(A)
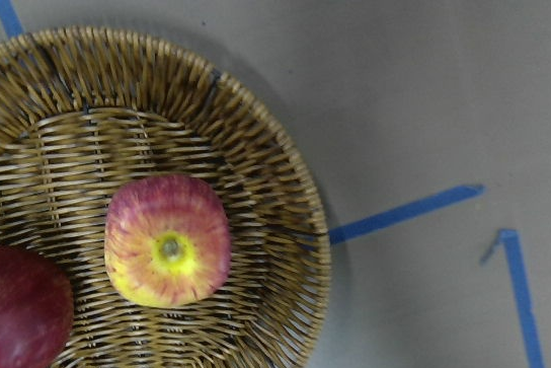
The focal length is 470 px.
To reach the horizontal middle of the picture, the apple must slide right.
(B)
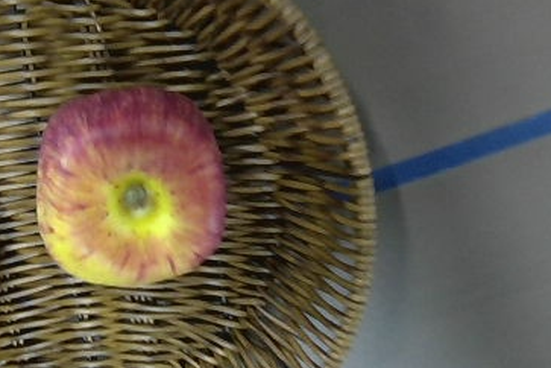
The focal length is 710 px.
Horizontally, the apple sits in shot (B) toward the left.
